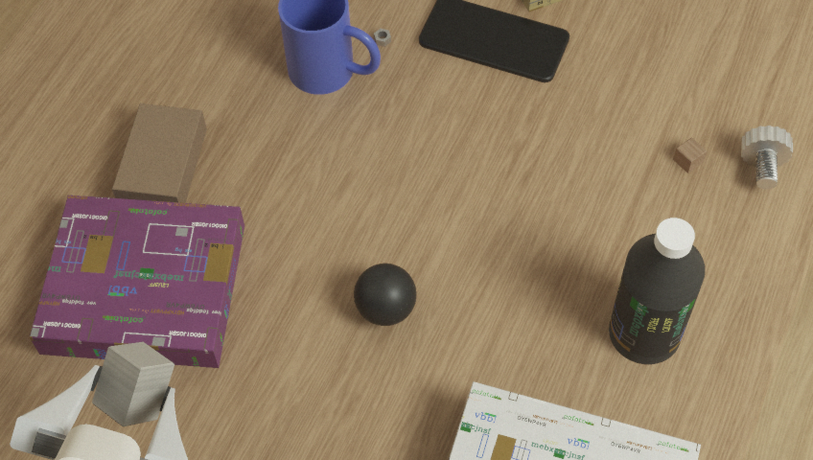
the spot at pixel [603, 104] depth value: 1.30 metres
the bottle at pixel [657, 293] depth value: 1.05 metres
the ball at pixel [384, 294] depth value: 1.13 metres
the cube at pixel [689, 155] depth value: 1.24 metres
